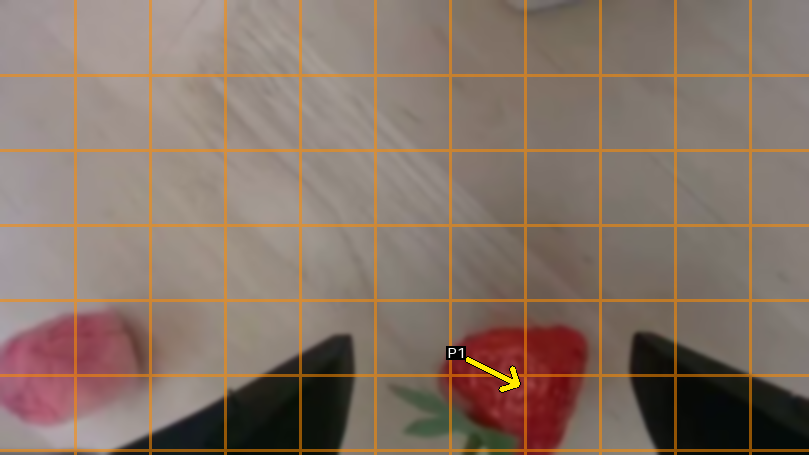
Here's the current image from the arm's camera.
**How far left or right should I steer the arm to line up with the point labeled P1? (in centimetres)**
0.4 cm to the right

